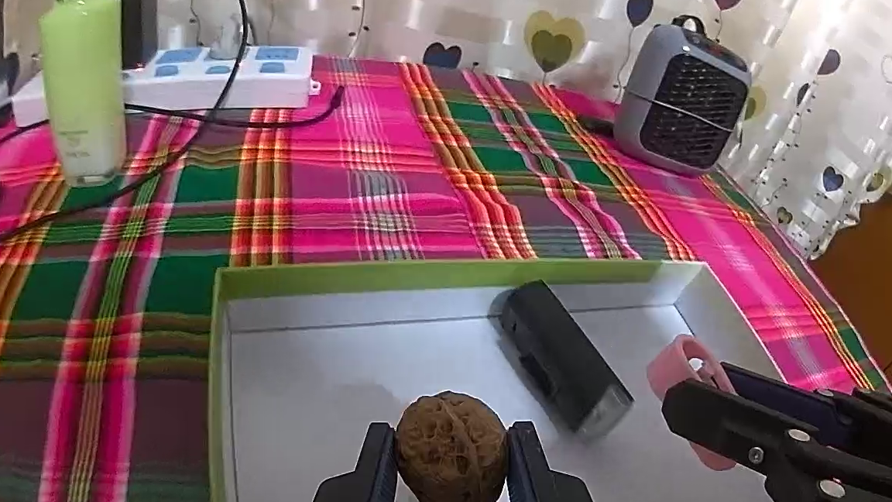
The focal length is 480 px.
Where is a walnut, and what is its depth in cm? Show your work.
Pixel: (451, 441)
Opposite edges: (399, 456), (506, 450)
Span in the image = √((506 - 399)² + (456 - 450)²) = 107 px
True span ≈ 2.5 cm
Distance from the camera = focal length · true span / span in the image = 480 · 2.5 / 107 = 11.2 cm
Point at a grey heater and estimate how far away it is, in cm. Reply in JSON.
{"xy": [684, 98], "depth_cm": 34.3}
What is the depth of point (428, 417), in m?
0.113
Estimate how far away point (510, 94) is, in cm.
42.8
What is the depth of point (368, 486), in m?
0.092
